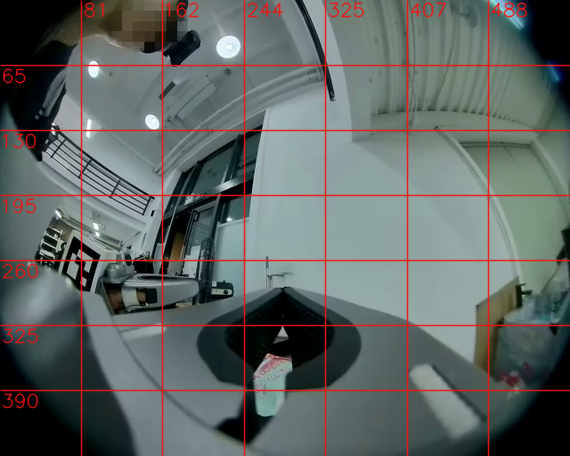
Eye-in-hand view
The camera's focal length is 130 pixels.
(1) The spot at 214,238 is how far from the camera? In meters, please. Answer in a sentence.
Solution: That's 1.874 m.
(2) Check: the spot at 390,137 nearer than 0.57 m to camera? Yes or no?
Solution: No.
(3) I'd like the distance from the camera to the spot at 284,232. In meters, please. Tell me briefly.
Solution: Roughly 1.090 m.
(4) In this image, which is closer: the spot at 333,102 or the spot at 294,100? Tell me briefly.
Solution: Going with the spot at 333,102.
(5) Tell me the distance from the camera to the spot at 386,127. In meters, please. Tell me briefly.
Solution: Around 1.035 m.
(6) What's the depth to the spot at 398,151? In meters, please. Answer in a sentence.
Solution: The spot at 398,151 sits about 0.951 m away.
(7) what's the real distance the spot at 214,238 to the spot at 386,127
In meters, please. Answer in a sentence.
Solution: That's roughly 2.593 m.
